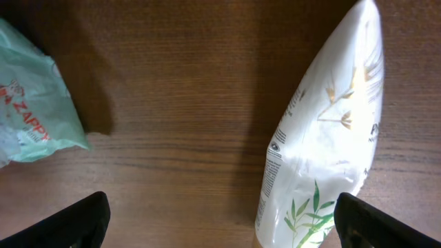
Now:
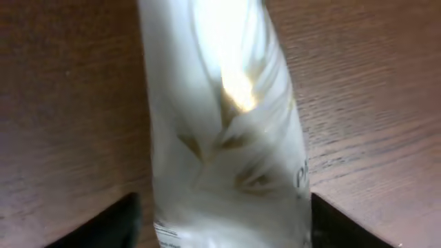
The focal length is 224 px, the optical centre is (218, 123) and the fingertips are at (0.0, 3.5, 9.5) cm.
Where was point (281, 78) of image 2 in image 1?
[380, 74]
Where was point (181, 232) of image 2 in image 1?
[289, 147]
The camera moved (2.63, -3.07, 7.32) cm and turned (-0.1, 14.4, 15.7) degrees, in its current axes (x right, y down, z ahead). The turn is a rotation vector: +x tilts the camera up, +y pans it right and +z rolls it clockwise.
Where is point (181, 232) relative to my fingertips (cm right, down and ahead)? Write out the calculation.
Same point in image 1: (289, 147)
Lens distortion: small
With the camera's turn undone = (289, 147) rotated by (0.1, -14.4, -15.7) degrees = (235, 134)
Disparity in y = 134 − 232 = -98 px
Pixels from centre = 134 − 123 = 11 px
Depth = (focal length × move down − pixels from centre × move ahead) / disparity = (224 × (-3.07) − 11 × 7.32) / (-98) = (-687.68 − 80.52) / (-98) = -768.2 / (-98) = 7.8 cm
Right of the camera = (x − centre x) × depth / focal length = (181 − 218) × 7.8 / 224 = -1.3 cm
Down from the camera = (y − centre y) × depth / focal length = (232 − 123) × 7.8 / 224 = 3.8 cm
Offset = (right, down, depth) − fingertips = (-1.3, 3.8, 7.8) − (0.0, 3.5, 9.5) = (-1.3, 0.3, -1.7) cm
Between the fingers? yes
